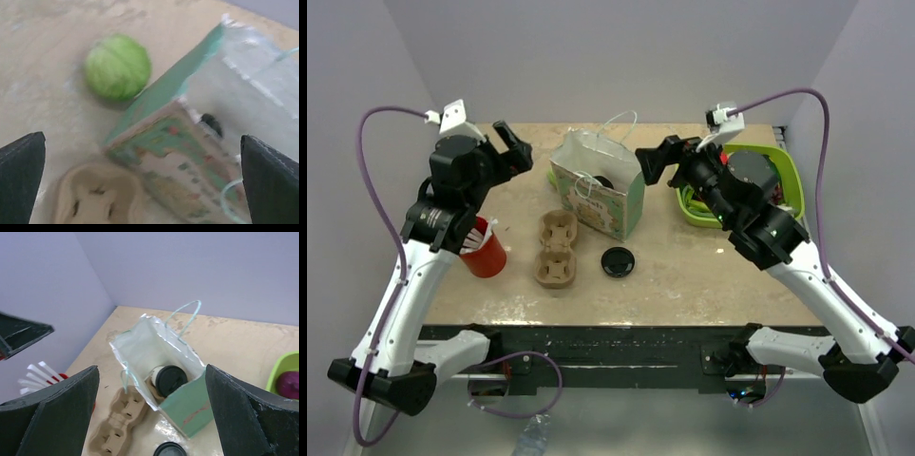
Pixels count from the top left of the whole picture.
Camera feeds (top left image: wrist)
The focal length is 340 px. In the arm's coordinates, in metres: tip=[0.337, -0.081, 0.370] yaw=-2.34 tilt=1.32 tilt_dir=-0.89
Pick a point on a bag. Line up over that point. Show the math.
Bag: at (250, 109)
Where the gripper would land: (40, 214)
Error right in the picture: about 0.209 m
Error up in the picture: about 0.113 m
Picture right, in the arm's axes = (cos(yaw), sin(yaw)) = (cos(-2.34), sin(-2.34)) = (-0.696, -0.718)
Picture up, in the arm's axes = (-sin(yaw), cos(yaw)) = (0.718, -0.696)
Move = error right * picture right + error up * picture up = 0.209 * (-0.696, -0.718) + 0.113 * (0.718, -0.696) = (-0.064, -0.229) m
New position = tip + move = (0.337, -0.081) + (-0.064, -0.229) = (0.273, -0.310) m
Length of the move = sqrt((-0.064)^2 + (-0.229)^2) = 0.238 m
Lined up before the move (within 0.02 m)? 0.238 >= 0.02, so no
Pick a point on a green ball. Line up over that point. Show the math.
Green ball: at (116, 68)
Where the gripper would land: (40, 214)
Error right in the picture: about 0.065 m
Error up in the picture: about 0.185 m
Picture right, in the arm's axes = (cos(yaw), sin(yaw)) = (cos(-2.34), sin(-2.34)) = (-0.696, -0.718)
Picture up, in the arm's axes = (-sin(yaw), cos(yaw)) = (0.718, -0.696)
Move = error right * picture right + error up * picture up = 0.065 * (-0.696, -0.718) + 0.185 * (0.718, -0.696) = (0.088, -0.175) m
New position = tip + move = (0.337, -0.081) + (0.088, -0.175) = (0.425, -0.256) m
Length of the move = sqrt(0.088^2 + (-0.175)^2) = 0.196 m
Lined up before the move (within 0.02 m)? 0.196 >= 0.02, so no
